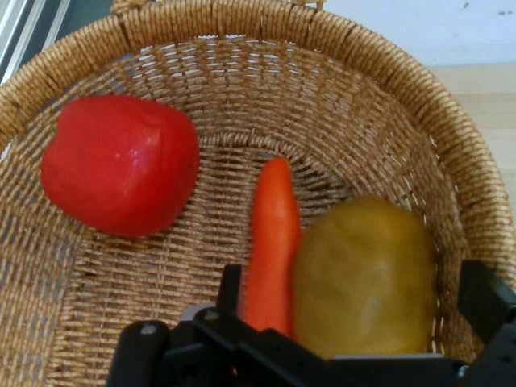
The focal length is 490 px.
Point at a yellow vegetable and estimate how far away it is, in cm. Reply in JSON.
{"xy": [364, 272], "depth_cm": 19.2}
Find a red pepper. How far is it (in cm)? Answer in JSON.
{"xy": [121, 161], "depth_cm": 23.0}
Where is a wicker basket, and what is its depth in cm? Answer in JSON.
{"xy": [271, 76], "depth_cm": 28.2}
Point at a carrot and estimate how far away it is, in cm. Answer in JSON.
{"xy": [275, 217], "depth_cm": 25.7}
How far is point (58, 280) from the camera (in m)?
0.282
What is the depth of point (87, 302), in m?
0.278
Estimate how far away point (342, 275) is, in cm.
19.6
